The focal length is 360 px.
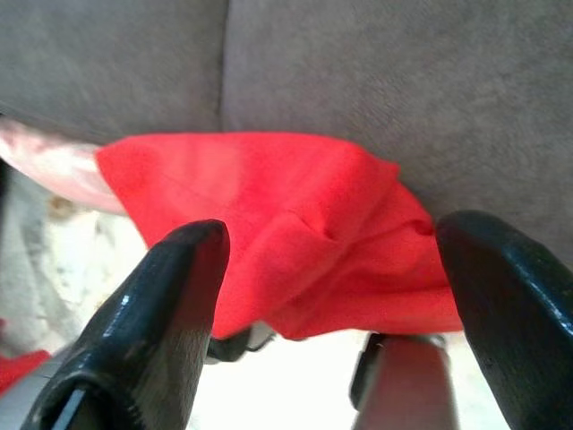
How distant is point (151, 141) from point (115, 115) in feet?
0.513

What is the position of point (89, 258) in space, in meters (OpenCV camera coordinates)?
(-0.572, 0.146, 1.048)

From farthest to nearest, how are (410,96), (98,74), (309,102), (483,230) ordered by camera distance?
1. (98,74)
2. (309,102)
3. (410,96)
4. (483,230)

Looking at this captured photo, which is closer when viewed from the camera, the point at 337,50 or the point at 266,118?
the point at 337,50

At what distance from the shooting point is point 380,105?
0.874ft

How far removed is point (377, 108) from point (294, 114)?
0.249ft

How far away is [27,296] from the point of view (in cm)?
117.1

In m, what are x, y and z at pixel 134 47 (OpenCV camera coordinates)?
(-0.161, -0.172, 0.383)

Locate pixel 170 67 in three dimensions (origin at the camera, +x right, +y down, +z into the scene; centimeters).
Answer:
(-12.0, -14.7, 37.4)

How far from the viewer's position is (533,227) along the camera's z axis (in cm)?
23.8

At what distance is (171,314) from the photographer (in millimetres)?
62

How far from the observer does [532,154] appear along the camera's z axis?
8.70 inches

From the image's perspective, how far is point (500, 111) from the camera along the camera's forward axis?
0.739ft

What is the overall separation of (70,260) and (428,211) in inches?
44.06

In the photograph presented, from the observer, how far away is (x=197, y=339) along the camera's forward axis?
0.252 ft

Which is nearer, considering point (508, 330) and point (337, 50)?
point (508, 330)

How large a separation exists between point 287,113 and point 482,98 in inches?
5.99

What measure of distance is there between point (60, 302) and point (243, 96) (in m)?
1.072

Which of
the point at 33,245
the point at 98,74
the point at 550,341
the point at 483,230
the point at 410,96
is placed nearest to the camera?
the point at 550,341

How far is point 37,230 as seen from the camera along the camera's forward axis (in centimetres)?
115.7

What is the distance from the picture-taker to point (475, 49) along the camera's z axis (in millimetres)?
225

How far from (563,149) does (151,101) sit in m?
0.378

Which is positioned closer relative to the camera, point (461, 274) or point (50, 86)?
point (461, 274)
